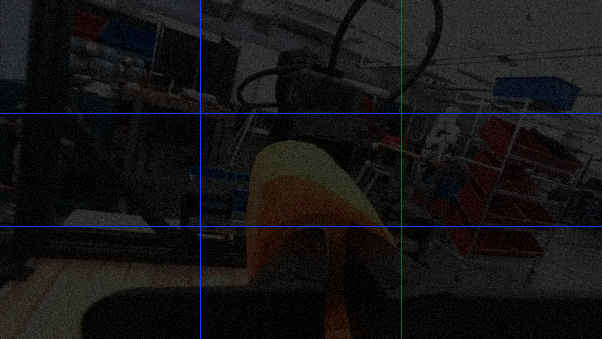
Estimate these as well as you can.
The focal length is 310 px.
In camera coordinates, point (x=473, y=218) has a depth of 2.77 metres.
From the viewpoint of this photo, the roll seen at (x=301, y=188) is 0.09 metres away.
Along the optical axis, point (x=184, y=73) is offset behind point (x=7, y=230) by 2.98 metres.
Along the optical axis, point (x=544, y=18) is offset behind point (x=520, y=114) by 0.91 metres.
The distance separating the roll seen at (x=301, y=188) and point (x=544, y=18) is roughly 4.78 metres.
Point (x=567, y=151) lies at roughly 2.87 metres from the camera.
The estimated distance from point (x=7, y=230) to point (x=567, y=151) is 3.84 metres.
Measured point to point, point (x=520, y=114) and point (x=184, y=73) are 3.38 metres apart.
